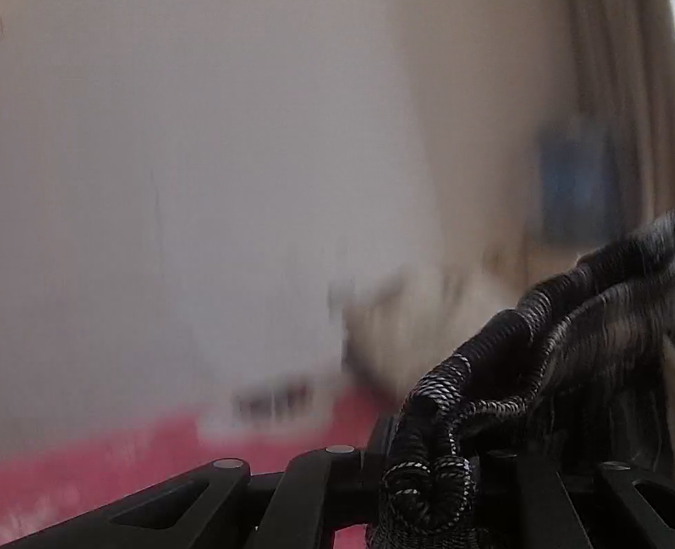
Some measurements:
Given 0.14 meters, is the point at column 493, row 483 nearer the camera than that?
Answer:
yes
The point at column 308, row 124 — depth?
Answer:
Roughly 1.26 meters.
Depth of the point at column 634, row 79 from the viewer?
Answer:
Close to 1.17 meters.
